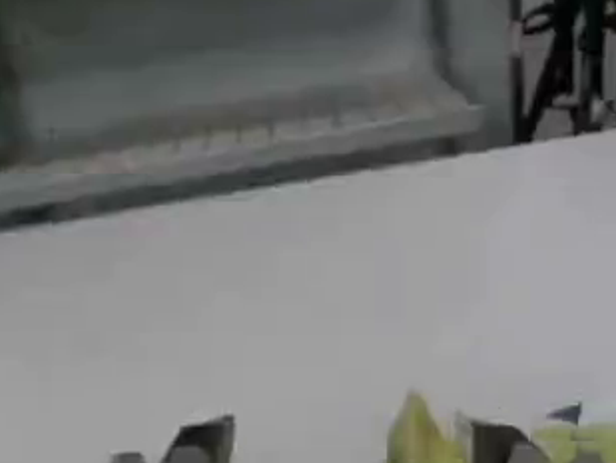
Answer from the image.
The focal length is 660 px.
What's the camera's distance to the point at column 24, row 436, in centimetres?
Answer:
approx. 35.6 cm
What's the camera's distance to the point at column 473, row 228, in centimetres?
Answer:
approx. 51.9 cm
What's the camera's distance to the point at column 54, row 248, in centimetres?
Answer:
approx. 61.3 cm
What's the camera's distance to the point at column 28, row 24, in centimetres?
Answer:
approx. 138.2 cm
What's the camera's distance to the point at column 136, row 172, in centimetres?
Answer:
approx. 110.7 cm
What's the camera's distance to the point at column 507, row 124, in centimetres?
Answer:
approx. 102.5 cm
